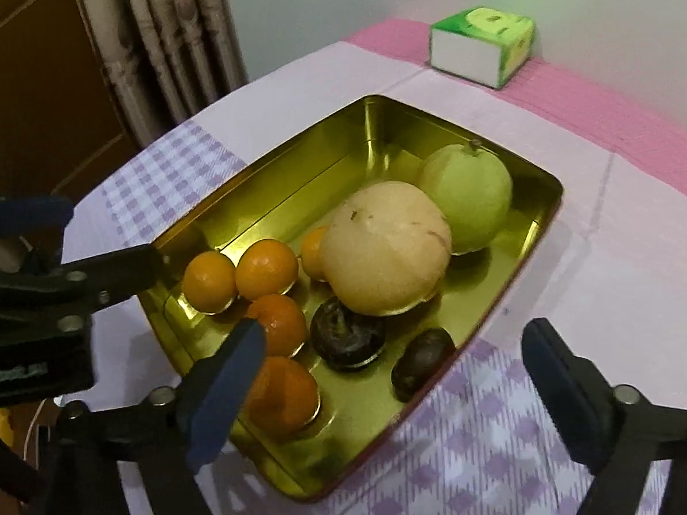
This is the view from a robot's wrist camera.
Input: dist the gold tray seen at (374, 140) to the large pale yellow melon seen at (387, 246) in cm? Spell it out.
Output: Eighteen centimetres
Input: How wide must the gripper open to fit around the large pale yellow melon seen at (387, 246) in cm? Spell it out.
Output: Six centimetres
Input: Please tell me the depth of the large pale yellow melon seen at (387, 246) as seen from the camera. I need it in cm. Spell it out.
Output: Fifteen centimetres
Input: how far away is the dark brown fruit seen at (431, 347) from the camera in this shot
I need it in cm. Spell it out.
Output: Sixteen centimetres
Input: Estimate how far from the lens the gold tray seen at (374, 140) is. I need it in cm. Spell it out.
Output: Thirty-one centimetres
